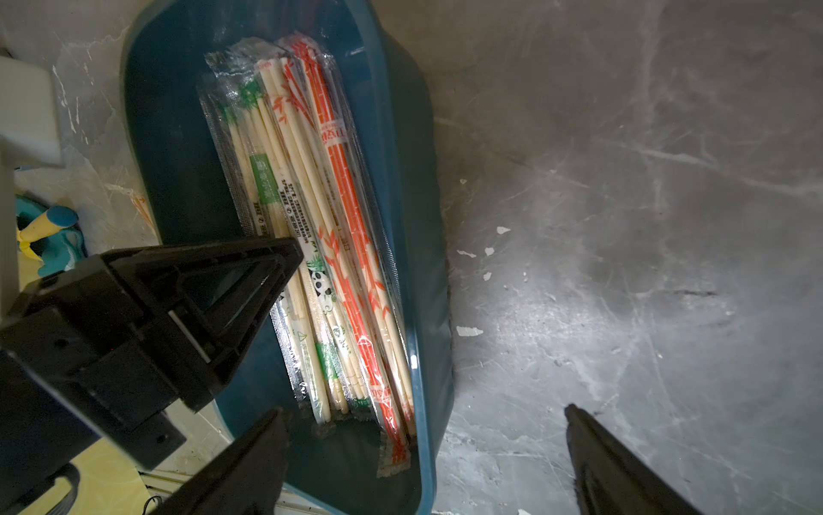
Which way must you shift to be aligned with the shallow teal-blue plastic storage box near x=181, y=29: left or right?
left

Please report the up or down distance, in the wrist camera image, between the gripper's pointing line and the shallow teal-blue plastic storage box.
11.7 cm up

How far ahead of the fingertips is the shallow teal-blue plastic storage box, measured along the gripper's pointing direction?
10.2 cm

